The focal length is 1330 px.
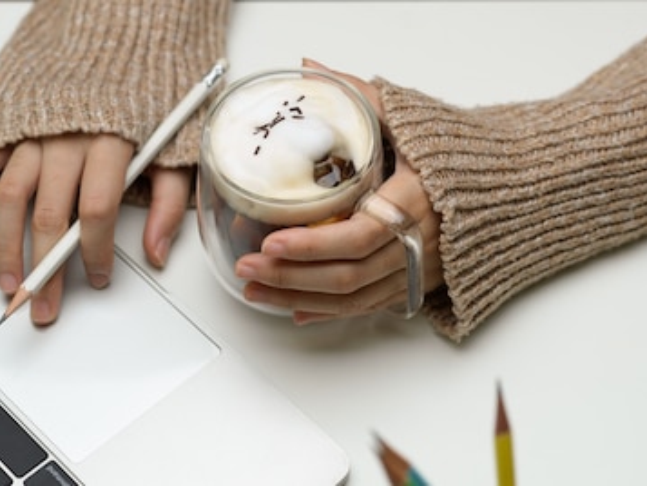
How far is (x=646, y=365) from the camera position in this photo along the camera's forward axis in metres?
0.66

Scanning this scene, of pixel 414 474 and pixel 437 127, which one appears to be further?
pixel 437 127

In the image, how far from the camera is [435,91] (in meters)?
0.77

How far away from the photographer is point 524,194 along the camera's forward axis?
0.68m

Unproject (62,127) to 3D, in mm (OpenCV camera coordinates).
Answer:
(-137, -60, 703)

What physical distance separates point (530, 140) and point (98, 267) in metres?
0.23

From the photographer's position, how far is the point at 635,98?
71 centimetres

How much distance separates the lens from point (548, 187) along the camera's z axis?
0.69 metres

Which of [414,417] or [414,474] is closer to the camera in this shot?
[414,474]

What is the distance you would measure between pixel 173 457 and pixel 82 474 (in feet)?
0.14

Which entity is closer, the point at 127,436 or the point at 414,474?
the point at 414,474

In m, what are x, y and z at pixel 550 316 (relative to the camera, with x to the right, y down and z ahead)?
(0.12, 0.04, 0.68)

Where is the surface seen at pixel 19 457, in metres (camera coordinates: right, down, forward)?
(-0.14, 0.10, 0.62)

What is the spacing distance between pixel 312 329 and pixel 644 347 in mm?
169

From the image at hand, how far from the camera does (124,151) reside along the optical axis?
707mm

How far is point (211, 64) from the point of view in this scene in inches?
30.3

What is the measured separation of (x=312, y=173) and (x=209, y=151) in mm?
51

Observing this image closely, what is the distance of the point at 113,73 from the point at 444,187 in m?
0.21

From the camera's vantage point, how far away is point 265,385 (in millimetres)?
649

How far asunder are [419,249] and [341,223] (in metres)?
0.04

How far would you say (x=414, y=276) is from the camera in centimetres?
63
